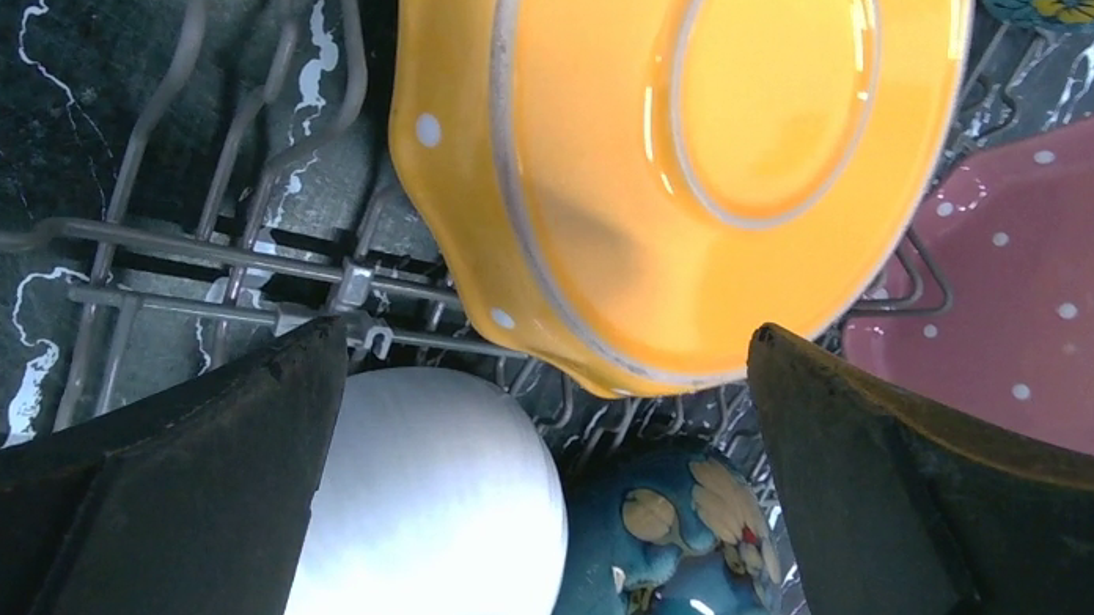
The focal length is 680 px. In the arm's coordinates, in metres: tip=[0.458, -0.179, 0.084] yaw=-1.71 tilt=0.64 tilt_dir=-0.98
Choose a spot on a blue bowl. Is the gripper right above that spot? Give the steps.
Blue bowl: pixel (671, 549)
Going straight down, the gripper lands at: (520, 313)
Offset right in the picture: about 0.057 m
Offset up in the picture: about -0.114 m
Picture right, in the arm's axes = (cos(yaw), sin(yaw)) = (cos(-1.71), sin(-1.71)) = (-0.139, -0.990)
Picture up, in the arm's axes = (-sin(yaw), cos(yaw)) = (0.990, -0.139)
Move = offset right * picture right + offset up * picture up = 0.057 * (-0.139, -0.990) + (-0.114) * (0.990, -0.139) = (-0.121, -0.041) m
Goal = tip + move = (0.458, -0.179) + (-0.121, -0.041) = (0.337, -0.220) m
Length of the move = sqrt((-0.121)^2 + (-0.041)^2) = 0.128 m
Lined up (within 0.02 m)? 0.128 >= 0.02, so no
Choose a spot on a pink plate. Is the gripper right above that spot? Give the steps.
Pink plate: pixel (1074, 227)
Going straight down, the gripper lands at: (520, 313)
Offset right in the picture: about 0.236 m
Offset up in the picture: about -0.025 m, ignoring height (the point only appears above the landing spot because of the viewpoint)
Picture right, in the arm's axes = (cos(yaw), sin(yaw)) = (cos(-1.71), sin(-1.71)) = (-0.139, -0.990)
Picture up, in the arm's axes = (-sin(yaw), cos(yaw)) = (0.990, -0.139)
Move = offset right * picture right + offset up * picture up = 0.236 * (-0.139, -0.990) + (-0.025) * (0.990, -0.139) = (-0.058, -0.230) m
Goal = tip + move = (0.458, -0.179) + (-0.058, -0.230) = (0.400, -0.409) m
Length of the move = sqrt((-0.058)^2 + (-0.230)^2) = 0.237 m
Lined up (within 0.02 m)? 0.237 >= 0.02, so no
